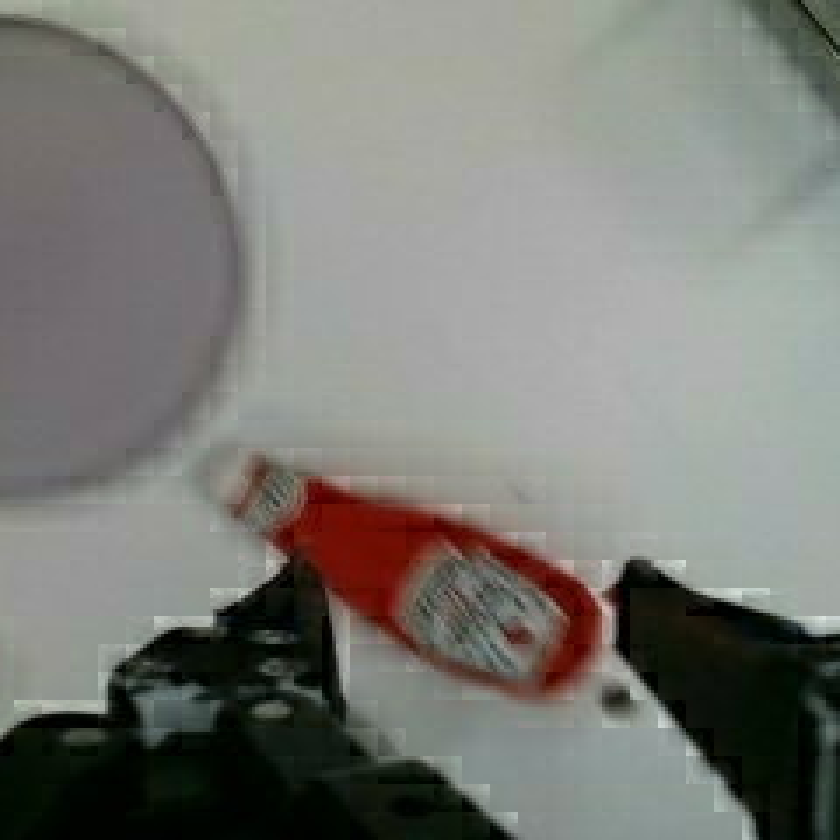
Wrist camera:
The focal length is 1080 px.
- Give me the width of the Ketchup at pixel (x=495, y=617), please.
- 6.0 centimeters
